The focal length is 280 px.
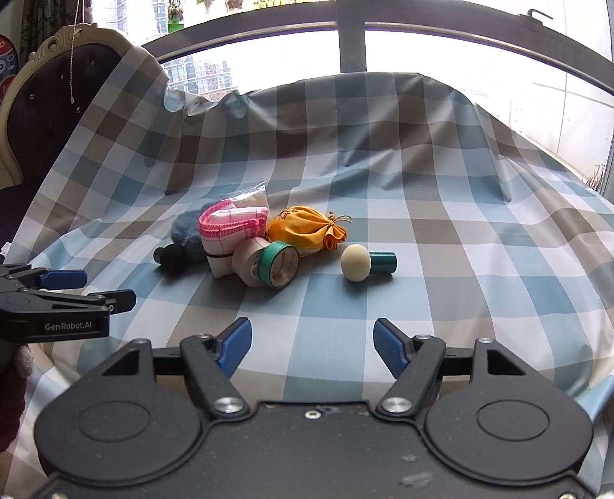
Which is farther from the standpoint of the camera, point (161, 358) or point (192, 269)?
point (192, 269)

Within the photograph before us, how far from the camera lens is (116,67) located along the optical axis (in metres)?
0.46

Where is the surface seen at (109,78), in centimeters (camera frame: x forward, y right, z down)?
(46.4, -50.3, -42.2)

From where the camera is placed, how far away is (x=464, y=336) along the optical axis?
22.8 cm

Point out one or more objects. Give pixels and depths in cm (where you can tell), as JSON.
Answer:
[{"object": "window", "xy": [345, 50]}, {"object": "tape rolls", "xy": [274, 265], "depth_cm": 28.1}]

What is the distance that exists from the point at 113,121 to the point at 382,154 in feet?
2.02

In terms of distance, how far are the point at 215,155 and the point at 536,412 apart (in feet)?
2.11

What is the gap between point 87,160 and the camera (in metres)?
0.48

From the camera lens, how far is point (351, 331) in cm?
24.9

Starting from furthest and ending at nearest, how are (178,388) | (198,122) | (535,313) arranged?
(198,122) > (535,313) > (178,388)

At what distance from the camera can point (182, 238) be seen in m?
0.32

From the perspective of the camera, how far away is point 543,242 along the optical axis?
0.32 m

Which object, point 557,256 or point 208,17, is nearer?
point 557,256

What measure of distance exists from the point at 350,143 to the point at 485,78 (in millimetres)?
614

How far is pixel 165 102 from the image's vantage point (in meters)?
0.55

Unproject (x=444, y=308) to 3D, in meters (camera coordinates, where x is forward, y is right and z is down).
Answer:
(0.257, 0.126, 0.055)

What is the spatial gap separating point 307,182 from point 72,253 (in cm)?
46.4

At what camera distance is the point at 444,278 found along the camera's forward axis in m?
0.29
